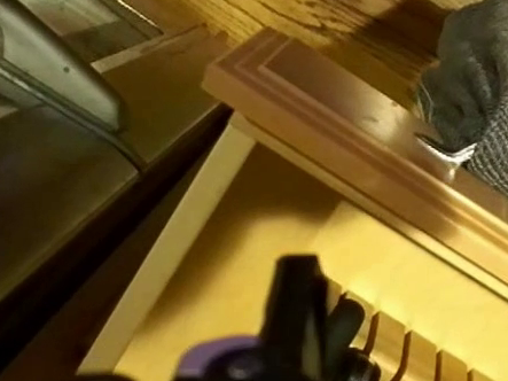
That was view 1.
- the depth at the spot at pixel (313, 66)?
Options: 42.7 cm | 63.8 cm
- 42.7 cm
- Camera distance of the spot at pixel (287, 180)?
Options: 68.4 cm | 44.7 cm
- 44.7 cm
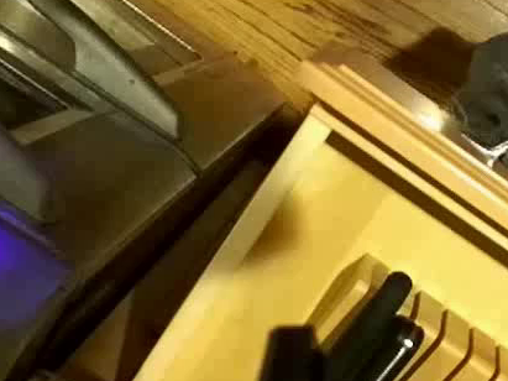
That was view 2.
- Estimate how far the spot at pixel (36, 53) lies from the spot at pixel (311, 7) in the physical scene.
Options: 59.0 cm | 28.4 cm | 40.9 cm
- 59.0 cm
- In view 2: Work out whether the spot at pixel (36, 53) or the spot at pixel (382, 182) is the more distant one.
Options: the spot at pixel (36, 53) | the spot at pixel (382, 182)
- the spot at pixel (36, 53)
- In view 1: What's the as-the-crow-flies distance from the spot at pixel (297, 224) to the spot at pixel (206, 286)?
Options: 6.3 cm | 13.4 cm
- 6.3 cm
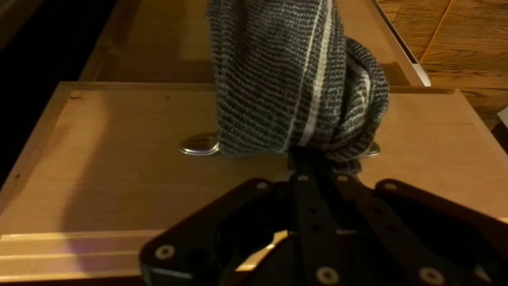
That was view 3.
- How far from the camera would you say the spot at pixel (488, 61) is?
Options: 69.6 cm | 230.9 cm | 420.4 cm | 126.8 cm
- 126.8 cm
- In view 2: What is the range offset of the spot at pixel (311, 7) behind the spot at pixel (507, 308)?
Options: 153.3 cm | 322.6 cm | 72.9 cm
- 72.9 cm
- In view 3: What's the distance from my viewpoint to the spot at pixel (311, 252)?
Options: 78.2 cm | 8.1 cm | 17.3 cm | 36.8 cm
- 8.1 cm
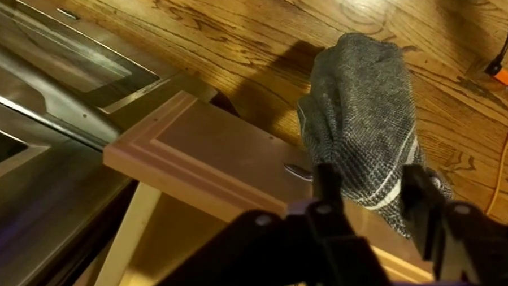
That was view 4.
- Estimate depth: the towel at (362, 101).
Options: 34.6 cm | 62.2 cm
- 34.6 cm
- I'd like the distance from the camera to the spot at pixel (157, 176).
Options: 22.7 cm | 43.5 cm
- 22.7 cm
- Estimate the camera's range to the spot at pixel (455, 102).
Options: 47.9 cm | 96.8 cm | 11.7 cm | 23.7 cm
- 96.8 cm
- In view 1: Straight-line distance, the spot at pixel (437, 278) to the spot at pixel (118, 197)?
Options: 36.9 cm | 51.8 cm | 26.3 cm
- 26.3 cm
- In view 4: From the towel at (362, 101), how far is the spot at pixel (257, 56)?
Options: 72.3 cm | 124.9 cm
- 72.3 cm
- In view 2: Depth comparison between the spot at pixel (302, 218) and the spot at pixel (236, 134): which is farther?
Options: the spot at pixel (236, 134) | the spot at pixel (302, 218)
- the spot at pixel (236, 134)
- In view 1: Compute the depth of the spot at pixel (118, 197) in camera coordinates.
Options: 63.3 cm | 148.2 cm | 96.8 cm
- 63.3 cm
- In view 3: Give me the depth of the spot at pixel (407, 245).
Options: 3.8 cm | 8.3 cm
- 8.3 cm
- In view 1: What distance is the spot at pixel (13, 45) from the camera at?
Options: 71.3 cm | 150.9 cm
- 71.3 cm
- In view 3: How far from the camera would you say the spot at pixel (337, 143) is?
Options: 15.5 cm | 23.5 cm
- 15.5 cm
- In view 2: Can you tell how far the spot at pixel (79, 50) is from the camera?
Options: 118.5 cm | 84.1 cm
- 84.1 cm
